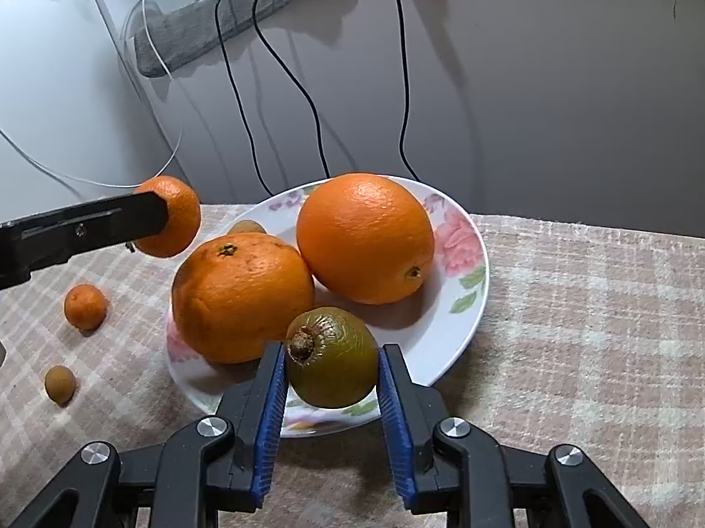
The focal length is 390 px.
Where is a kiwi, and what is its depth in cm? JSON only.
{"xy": [333, 366], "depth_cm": 10.7}
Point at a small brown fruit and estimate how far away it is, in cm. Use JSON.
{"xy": [61, 384], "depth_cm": 21.6}
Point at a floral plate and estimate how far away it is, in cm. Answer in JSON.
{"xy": [476, 262], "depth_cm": 17.6}
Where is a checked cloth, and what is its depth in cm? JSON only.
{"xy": [608, 362], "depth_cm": 14.3}
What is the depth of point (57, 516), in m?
0.046
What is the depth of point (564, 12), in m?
0.245
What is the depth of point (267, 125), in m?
0.500
